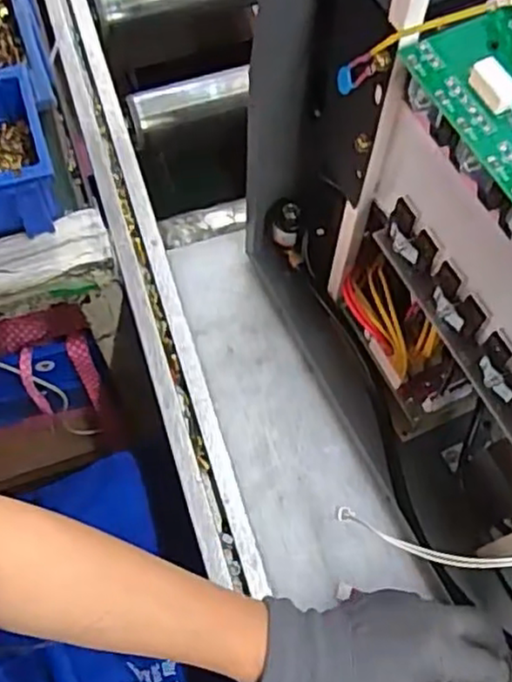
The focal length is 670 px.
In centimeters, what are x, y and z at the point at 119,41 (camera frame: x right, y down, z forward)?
(-14.9, -31.8, 75.8)

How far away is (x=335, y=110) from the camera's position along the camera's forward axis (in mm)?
436

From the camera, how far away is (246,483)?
480mm

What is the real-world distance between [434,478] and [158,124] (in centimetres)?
42.5

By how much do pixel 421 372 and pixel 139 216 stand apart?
0.271 m

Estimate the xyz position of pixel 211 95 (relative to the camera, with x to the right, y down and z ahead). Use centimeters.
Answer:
(-4.4, -23.1, 67.0)

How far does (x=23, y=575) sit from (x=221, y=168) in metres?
0.467

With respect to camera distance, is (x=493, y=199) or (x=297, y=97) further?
(x=297, y=97)

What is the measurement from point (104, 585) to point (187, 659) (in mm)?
66

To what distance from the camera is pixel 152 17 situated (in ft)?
2.446

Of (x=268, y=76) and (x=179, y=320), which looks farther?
(x=179, y=320)

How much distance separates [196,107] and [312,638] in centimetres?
50.1

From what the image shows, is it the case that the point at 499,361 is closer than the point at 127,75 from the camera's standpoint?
Yes

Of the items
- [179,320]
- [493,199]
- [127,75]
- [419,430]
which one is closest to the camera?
[493,199]

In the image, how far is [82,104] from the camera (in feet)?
2.084

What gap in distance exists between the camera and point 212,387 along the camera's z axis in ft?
1.673

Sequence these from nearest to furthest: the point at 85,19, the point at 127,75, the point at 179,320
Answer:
the point at 179,320 → the point at 85,19 → the point at 127,75

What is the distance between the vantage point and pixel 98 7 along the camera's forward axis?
725 millimetres

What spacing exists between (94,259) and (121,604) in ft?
0.893

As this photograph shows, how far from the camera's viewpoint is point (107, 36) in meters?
0.749

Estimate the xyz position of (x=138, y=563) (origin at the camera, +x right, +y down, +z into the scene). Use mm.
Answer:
(-67, 128, 367)

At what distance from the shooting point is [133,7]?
2.404 feet

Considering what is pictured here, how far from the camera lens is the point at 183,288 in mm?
556
